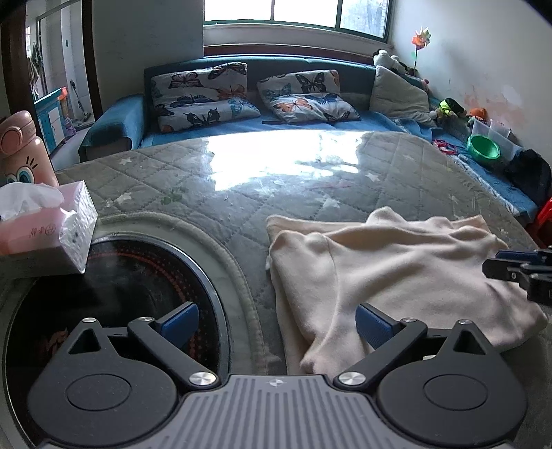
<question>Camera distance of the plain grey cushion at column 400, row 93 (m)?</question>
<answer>Around 1.595 meters.</answer>
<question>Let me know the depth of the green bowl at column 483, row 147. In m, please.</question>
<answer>I'd estimate 1.232 meters.</answer>
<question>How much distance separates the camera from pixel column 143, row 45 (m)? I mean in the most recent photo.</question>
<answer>Somewhere near 1.113 meters.</answer>
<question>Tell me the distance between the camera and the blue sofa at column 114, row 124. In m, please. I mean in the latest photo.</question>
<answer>Somewhere near 0.836 meters.</answer>
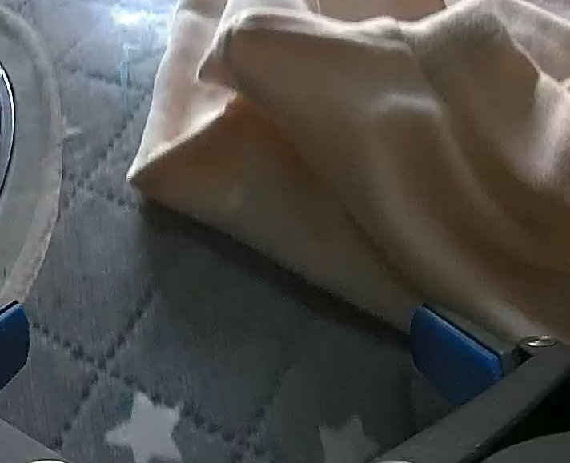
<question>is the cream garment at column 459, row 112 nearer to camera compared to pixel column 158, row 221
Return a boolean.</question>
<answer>True</answer>
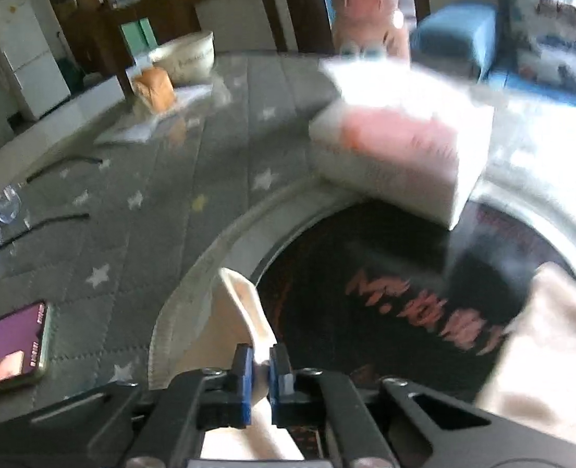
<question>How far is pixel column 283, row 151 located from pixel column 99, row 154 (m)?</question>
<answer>0.266 meters</answer>
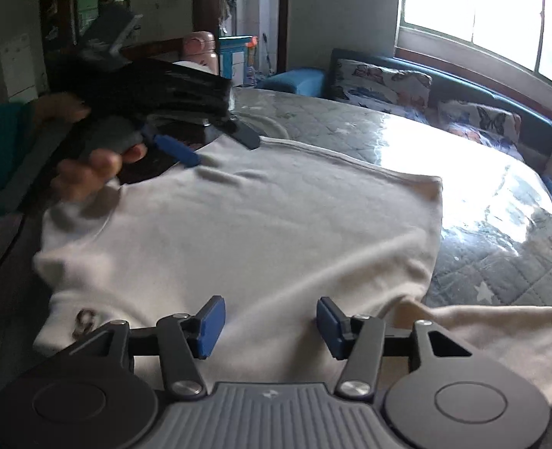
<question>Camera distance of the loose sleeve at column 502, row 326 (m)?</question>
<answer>About 0.150 meters.</answer>
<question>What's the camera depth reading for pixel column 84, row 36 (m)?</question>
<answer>I'd estimate 0.150 meters.</answer>
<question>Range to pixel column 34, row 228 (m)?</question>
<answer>It's 0.224 meters away.</answer>
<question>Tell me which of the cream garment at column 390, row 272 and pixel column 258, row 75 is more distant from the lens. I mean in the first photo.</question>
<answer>Pixel column 258, row 75.</answer>
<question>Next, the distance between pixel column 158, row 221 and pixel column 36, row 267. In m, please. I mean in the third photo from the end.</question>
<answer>Around 0.048 meters.</answer>
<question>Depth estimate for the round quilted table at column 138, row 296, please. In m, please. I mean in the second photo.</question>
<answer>Looks like 0.196 meters.</answer>
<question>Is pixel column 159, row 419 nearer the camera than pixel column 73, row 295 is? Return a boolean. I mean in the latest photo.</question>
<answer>True</answer>
